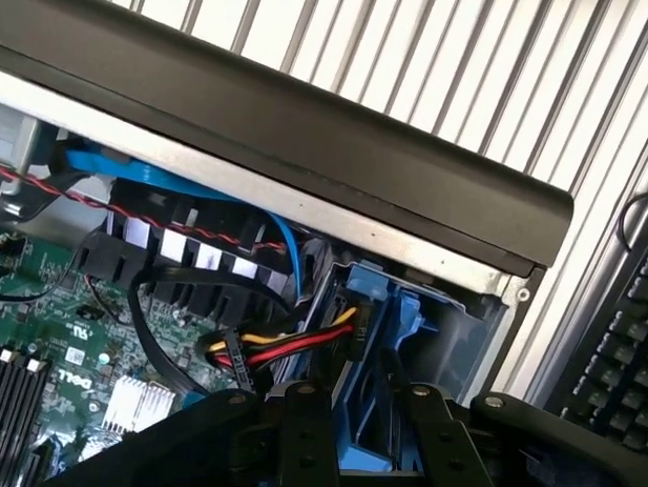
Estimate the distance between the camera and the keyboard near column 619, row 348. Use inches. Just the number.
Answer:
11.8
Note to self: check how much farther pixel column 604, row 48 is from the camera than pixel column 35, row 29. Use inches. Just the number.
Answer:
6.8
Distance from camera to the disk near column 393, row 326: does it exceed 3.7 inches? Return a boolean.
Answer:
True
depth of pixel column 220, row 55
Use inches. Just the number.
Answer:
5.8
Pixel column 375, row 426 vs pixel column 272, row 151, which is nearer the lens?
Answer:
pixel column 272, row 151
